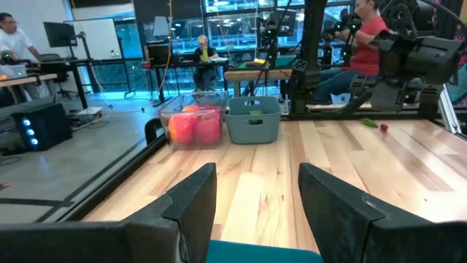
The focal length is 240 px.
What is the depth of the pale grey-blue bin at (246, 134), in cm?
57.8
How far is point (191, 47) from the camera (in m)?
4.454
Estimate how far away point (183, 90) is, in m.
4.587
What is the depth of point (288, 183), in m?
0.422
